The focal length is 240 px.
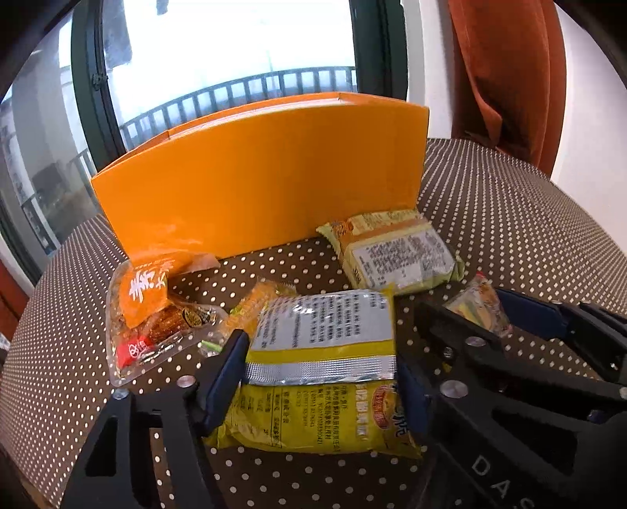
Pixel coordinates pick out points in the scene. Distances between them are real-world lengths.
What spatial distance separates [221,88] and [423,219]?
2.033 metres

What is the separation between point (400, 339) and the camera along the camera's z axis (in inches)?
5.52

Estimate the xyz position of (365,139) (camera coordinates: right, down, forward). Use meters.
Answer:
(0.038, -0.102, 0.161)

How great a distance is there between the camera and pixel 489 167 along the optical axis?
34.5 centimetres

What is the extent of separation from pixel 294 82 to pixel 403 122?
76.67 inches

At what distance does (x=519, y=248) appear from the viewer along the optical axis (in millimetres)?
189

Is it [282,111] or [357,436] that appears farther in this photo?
[282,111]

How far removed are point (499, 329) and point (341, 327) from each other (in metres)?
0.092

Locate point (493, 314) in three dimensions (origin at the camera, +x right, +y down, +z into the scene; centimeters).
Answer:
(9.8, 2.3, 10.5)

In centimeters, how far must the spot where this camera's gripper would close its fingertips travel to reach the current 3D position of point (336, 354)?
3.7

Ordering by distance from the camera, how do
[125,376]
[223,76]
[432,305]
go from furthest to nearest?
[223,76] → [125,376] → [432,305]

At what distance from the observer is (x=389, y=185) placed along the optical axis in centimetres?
19.5

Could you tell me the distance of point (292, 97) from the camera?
0.303m

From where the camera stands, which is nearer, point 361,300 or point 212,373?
point 212,373

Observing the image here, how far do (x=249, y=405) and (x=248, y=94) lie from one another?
2.090 metres

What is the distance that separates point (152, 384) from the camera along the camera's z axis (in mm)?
125

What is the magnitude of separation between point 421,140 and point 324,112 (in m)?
0.090

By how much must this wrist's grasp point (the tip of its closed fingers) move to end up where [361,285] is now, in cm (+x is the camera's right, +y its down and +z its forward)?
(2.9, -2.7, 2.3)

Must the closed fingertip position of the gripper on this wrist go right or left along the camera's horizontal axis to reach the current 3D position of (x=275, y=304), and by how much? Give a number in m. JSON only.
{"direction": "left", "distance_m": 0.021}

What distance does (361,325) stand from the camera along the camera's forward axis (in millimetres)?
101

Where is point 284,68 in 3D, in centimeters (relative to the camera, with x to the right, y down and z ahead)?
(-25.1, -161.3, 137.4)

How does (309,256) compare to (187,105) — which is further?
(187,105)

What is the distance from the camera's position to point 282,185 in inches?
6.85

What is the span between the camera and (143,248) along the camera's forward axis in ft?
0.577

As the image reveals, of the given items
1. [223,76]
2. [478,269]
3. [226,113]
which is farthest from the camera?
[223,76]

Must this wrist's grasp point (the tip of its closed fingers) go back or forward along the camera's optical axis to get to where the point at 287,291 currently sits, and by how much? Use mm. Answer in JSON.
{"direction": "forward", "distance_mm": 32}

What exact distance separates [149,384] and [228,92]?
6.806ft
